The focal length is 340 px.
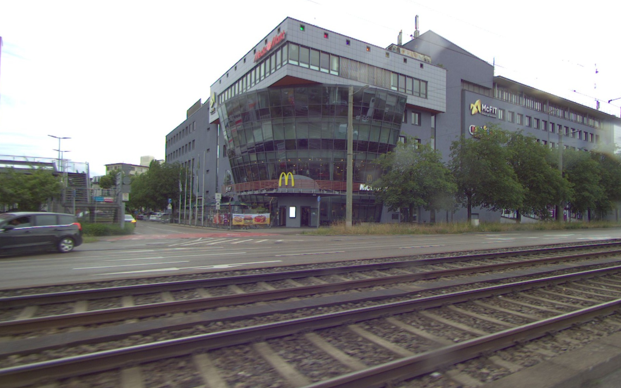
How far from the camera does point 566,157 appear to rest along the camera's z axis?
4239 cm

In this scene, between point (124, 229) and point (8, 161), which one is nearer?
point (124, 229)

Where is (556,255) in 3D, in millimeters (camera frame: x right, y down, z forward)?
(7647, 1845, 10766)

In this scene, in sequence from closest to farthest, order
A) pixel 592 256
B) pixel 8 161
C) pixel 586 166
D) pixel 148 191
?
pixel 592 256 → pixel 8 161 → pixel 586 166 → pixel 148 191

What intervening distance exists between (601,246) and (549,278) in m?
9.79

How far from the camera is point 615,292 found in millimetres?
6348

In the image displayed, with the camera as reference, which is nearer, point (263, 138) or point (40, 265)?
point (40, 265)

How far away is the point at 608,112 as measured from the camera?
7564 centimetres

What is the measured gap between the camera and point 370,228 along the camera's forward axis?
26.3m

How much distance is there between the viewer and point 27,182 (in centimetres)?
2177

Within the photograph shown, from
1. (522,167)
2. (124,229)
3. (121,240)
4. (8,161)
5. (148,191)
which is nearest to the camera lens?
(121,240)

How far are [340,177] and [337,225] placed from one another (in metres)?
14.5

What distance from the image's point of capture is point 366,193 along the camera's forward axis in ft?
129

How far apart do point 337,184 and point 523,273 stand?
2964 centimetres

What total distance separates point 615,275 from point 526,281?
3191 millimetres

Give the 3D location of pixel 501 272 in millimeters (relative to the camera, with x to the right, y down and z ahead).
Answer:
(4236, 1679, 7663)

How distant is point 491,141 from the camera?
33.3 metres

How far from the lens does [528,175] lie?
37.0 meters

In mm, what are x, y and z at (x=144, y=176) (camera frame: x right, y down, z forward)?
(-25967, -2586, 53605)

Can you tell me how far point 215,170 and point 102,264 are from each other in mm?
47856

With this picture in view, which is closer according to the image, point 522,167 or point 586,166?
point 522,167

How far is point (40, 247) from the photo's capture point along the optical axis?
1291 cm

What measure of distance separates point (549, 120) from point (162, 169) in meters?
69.6
